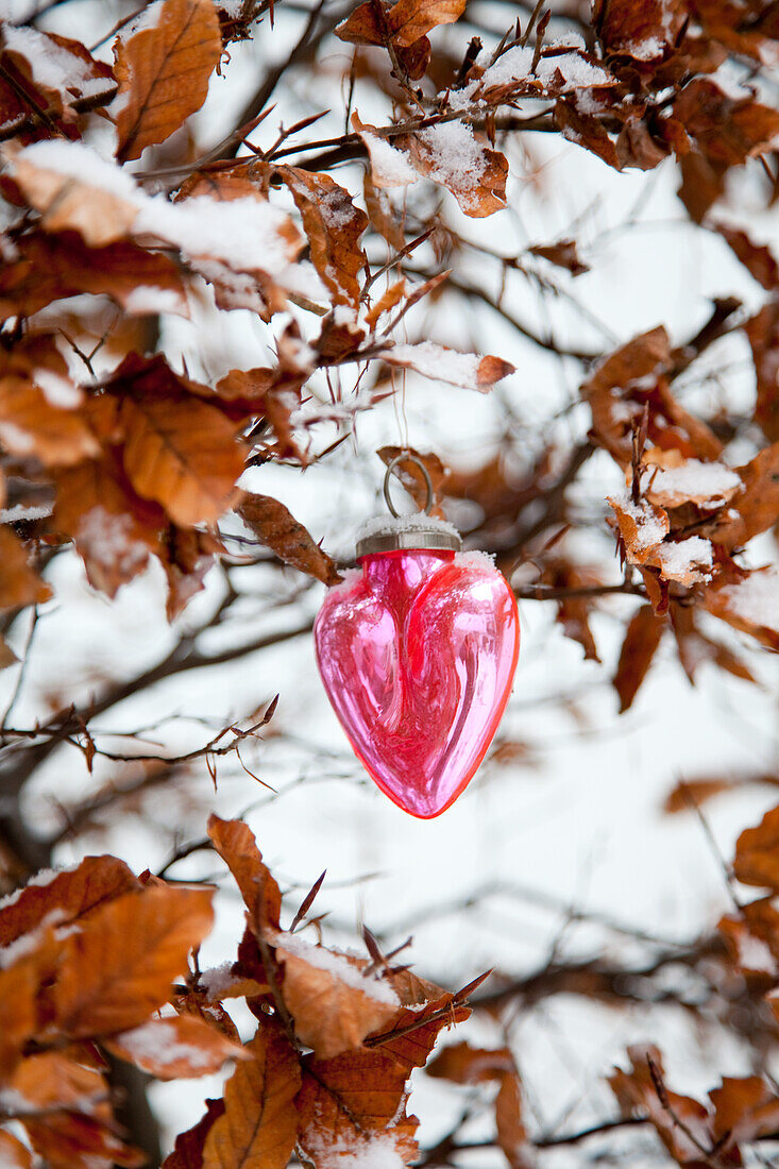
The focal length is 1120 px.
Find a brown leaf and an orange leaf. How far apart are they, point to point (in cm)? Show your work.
Brown leaf: at (175, 442), depth ≈ 31.2 cm
Orange leaf: at (128, 959), depth ≈ 30.1 cm
Gap in the image plane ≈ 14.0 cm
Depth gap = 31.2 - 30.1 = 1.1 cm
Total distance = √(gap in the image plane² + depth gap²) = √(14.0² + 1.1²) = 14.0 cm
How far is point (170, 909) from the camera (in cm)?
30.4
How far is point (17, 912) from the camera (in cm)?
36.1
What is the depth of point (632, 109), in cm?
43.2
